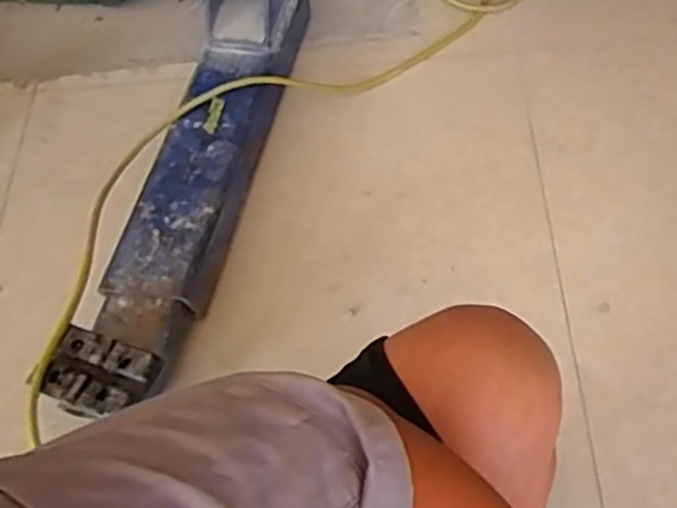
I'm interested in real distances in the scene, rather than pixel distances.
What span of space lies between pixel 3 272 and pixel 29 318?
0.083 meters

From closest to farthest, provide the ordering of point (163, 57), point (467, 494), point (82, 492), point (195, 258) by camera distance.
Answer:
1. point (82, 492)
2. point (467, 494)
3. point (195, 258)
4. point (163, 57)

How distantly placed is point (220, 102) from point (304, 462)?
0.882 m

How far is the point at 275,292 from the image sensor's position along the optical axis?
1020 mm

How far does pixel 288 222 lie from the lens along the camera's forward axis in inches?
41.76

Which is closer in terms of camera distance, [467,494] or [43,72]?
[467,494]

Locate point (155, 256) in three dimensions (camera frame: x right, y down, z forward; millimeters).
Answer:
(-227, 1, 997)

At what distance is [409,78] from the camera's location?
1182mm

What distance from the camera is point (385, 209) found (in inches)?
41.50

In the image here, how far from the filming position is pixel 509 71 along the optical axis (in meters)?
1.146

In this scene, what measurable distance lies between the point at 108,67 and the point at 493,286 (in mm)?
774

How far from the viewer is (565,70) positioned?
1116 millimetres

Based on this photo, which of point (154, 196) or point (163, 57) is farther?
point (163, 57)

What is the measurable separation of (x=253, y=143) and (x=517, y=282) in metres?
0.452

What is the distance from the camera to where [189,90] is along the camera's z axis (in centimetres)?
111.7

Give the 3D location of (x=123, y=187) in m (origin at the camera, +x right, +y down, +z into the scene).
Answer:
(-0.282, -0.094, 1.058)

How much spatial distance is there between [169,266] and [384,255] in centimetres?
28.1

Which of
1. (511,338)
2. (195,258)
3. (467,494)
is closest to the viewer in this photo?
(467,494)

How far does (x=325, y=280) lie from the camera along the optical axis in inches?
40.10

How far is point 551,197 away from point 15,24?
1004 millimetres

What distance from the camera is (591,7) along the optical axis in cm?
115.1

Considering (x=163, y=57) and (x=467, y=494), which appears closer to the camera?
(x=467, y=494)

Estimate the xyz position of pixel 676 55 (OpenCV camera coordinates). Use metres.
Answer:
(0.580, -0.345, 1.084)
